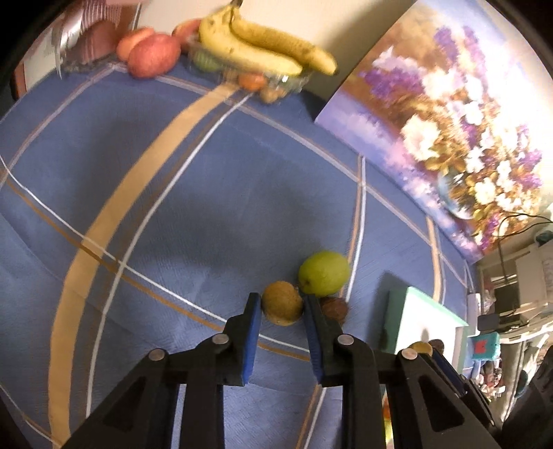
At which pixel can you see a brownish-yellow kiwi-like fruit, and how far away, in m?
[282,307], 0.111 m

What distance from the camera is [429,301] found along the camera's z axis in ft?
0.787

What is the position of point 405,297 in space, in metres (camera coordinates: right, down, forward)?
(0.144, 0.062, 0.207)

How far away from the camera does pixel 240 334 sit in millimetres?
80

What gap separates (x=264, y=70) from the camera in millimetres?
205

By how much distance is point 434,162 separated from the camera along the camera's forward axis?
27.2cm

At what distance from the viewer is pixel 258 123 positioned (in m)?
0.230

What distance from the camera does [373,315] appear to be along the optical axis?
216mm

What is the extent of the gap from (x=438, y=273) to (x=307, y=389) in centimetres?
31.1

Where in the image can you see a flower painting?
(449, 114)

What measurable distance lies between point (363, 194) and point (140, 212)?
0.866 ft

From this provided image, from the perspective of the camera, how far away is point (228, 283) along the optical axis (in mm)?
162

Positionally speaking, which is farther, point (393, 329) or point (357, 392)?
point (393, 329)

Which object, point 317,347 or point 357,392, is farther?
point 317,347

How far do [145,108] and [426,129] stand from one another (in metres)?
0.388

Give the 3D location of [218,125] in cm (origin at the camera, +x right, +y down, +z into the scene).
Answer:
(-6.8, -13.0, 20.3)

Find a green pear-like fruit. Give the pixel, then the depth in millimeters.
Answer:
(324, 274), 167 millimeters

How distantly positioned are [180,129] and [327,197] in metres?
0.180

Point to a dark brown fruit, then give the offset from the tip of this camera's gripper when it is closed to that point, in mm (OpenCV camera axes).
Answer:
[334,309], offset (45, 20, 34)

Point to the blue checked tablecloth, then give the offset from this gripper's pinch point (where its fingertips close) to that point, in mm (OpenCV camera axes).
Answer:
(207, 193), offset (-63, -78, 45)

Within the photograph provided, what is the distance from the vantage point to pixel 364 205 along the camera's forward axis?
0.857ft

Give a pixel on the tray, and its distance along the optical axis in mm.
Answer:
(425, 321), 258 mm

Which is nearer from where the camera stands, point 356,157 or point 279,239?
point 279,239
